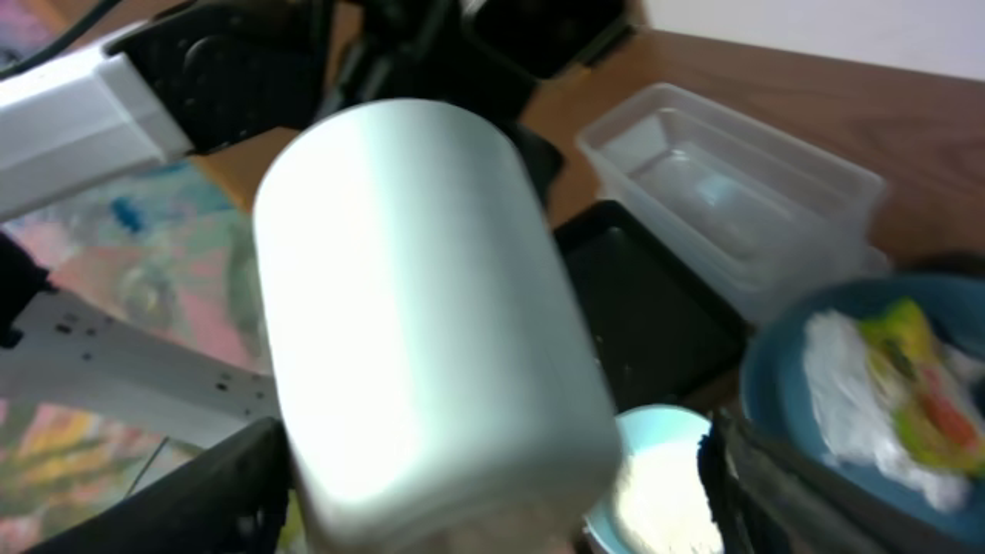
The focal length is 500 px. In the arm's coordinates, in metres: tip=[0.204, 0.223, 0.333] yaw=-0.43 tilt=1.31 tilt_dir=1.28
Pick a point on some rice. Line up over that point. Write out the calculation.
Rice: at (665, 523)
Where the gripper would land: (486, 457)
Gap right in the picture ≈ -0.024 m (measured in the arm's xy plane; from this camera angle, the point appears right of the landing spot)
Gap up in the picture ≈ 0.107 m (measured in the arm's xy plane; from this camera angle, the point appears below the landing spot)
Picture right, in the arm's axes = (cos(yaw), sin(yaw)) = (cos(-0.43), sin(-0.43)) = (0.909, -0.417)
Picture up, in the arm's axes = (-sin(yaw), cos(yaw)) = (0.417, 0.909)
Move = gap right × picture right + gap up × picture up = -0.024 × (0.909, -0.417) + 0.107 × (0.417, 0.909) = (0.023, 0.107) m
New position = tip + move = (0.204, 0.223) + (0.023, 0.107) = (0.227, 0.330) m
Distance to move = √(0.023² + 0.107²) = 0.109 m
Lined up to begin with (within 0.02 m)? 0.109 ≥ 0.02, so no
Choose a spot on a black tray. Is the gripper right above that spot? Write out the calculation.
Black tray: at (668, 331)
Where the gripper would land: (486, 457)
Gap right in the picture ≈ 0.023 m
Gap up in the picture ≈ 0.282 m
Picture right, in the arm's axes = (cos(yaw), sin(yaw)) = (cos(-0.43), sin(-0.43)) = (0.909, -0.417)
Picture up, in the arm's axes = (-sin(yaw), cos(yaw)) = (0.417, 0.909)
Move = gap right × picture right + gap up × picture up = 0.023 × (0.909, -0.417) + 0.282 × (0.417, 0.909) = (0.139, 0.247) m
New position = tip + move = (0.204, 0.223) + (0.139, 0.247) = (0.343, 0.470) m
Distance to move = √(0.139² + 0.247²) = 0.283 m
Lined up (within 0.02 m)? 0.283 ≥ 0.02, so no
